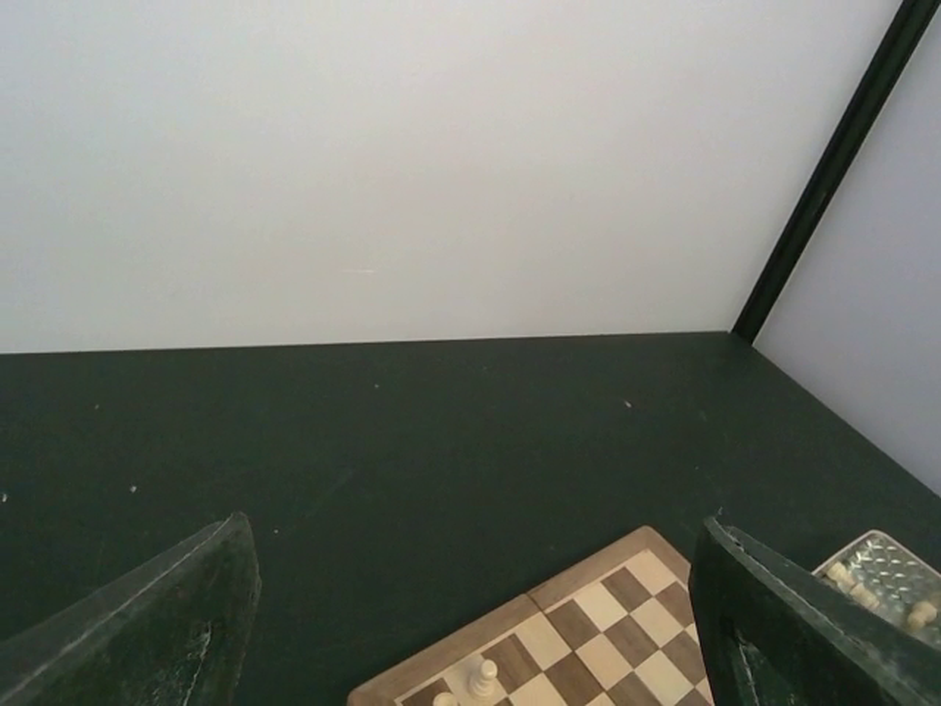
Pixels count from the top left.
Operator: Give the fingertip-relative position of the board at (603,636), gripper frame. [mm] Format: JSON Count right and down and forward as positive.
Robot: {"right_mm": 88, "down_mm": 279, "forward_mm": 208}
